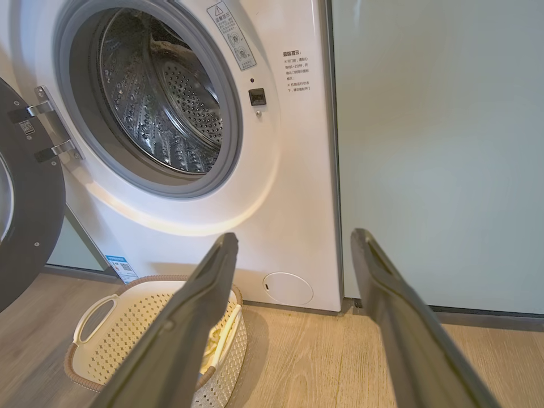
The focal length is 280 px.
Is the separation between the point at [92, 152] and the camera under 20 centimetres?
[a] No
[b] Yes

a

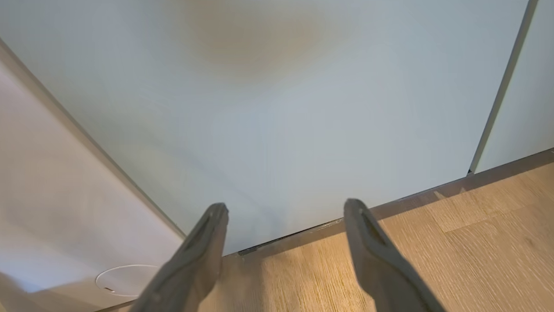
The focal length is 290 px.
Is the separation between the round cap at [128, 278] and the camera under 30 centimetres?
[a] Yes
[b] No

b

